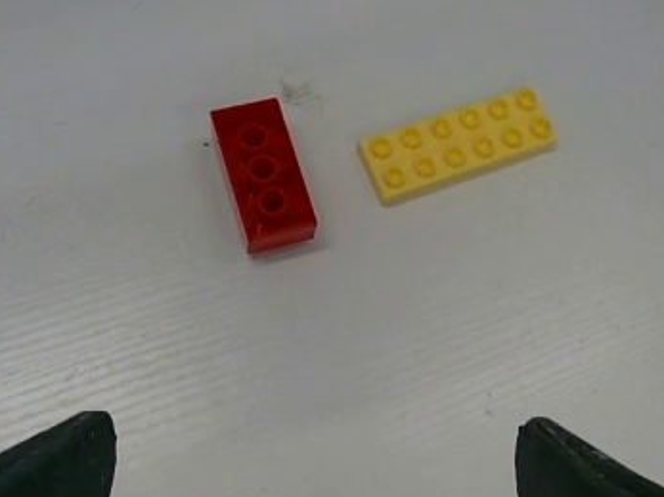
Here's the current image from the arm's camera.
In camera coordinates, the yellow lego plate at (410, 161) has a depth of 35.3 cm.
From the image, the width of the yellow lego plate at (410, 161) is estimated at 3.3 cm.
